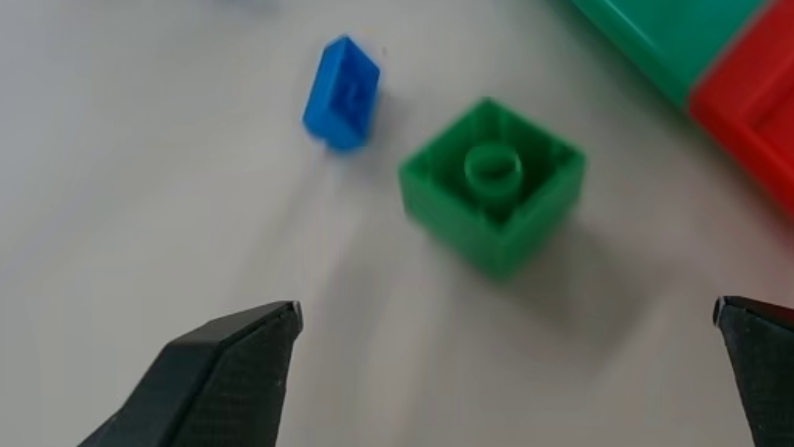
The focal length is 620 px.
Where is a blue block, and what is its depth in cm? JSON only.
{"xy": [340, 111], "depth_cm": 17.1}
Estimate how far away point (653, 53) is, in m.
0.16
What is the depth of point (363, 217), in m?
0.17
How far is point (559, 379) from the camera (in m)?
0.15
